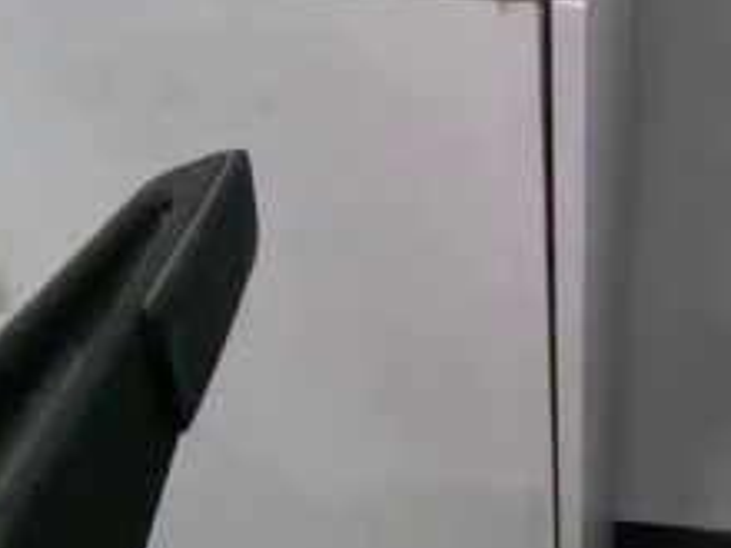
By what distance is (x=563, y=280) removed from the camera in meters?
0.480

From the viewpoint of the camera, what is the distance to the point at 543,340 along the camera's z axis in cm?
50.5

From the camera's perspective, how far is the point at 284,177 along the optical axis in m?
0.468

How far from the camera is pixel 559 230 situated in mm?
458
